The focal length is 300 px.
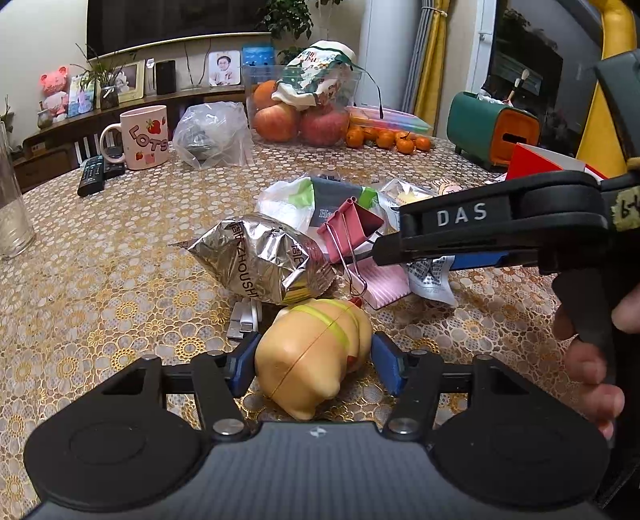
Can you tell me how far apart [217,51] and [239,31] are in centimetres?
19.1

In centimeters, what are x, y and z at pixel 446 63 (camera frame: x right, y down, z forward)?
(75.7, -119.4, 133.9)

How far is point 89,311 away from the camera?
0.186 metres

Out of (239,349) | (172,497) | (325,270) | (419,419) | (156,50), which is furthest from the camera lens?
(156,50)

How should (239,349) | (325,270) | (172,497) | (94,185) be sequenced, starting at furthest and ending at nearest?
(94,185)
(325,270)
(239,349)
(172,497)

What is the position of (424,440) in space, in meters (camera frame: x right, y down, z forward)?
(0.024, 0.038, 0.055)

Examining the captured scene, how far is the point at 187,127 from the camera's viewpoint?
1.219 feet

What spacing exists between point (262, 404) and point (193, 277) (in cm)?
12.3

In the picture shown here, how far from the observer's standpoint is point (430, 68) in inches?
51.36

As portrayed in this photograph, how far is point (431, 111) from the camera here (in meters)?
1.478

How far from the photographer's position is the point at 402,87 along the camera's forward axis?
1469 mm

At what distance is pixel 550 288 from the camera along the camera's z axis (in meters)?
0.246

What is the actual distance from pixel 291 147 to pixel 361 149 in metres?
0.130

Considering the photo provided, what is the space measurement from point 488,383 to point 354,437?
0.149 feet

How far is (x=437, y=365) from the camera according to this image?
90mm

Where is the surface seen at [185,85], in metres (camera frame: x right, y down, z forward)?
(-0.826, -1.140, 1.498)

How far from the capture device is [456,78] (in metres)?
1.352

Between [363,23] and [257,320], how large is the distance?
1891 millimetres

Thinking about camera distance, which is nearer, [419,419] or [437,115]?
[419,419]

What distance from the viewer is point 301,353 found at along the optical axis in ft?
0.372

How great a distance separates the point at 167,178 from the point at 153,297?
0.821 feet

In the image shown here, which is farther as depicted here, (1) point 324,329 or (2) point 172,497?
(1) point 324,329

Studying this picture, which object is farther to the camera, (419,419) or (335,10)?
(335,10)
